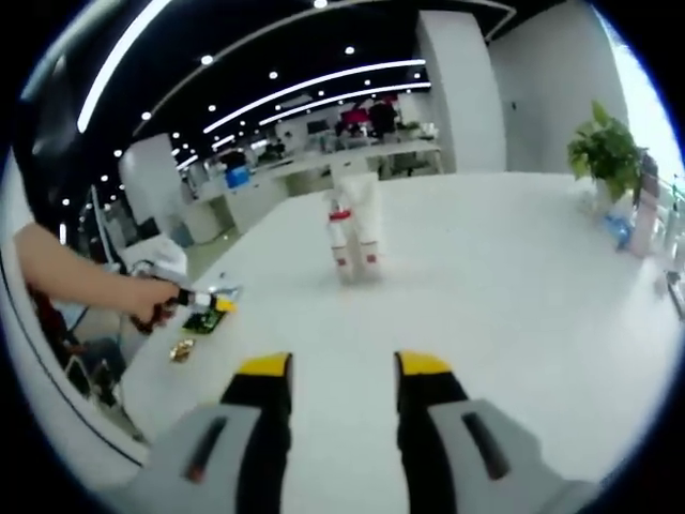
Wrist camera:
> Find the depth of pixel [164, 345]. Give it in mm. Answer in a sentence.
The depth of pixel [164, 345] is 353 mm.
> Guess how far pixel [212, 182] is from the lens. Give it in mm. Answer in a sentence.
In camera coordinates, pixel [212, 182] has a depth of 2933 mm.
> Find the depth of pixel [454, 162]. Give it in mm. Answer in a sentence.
The camera's distance to pixel [454, 162] comes out to 2264 mm.
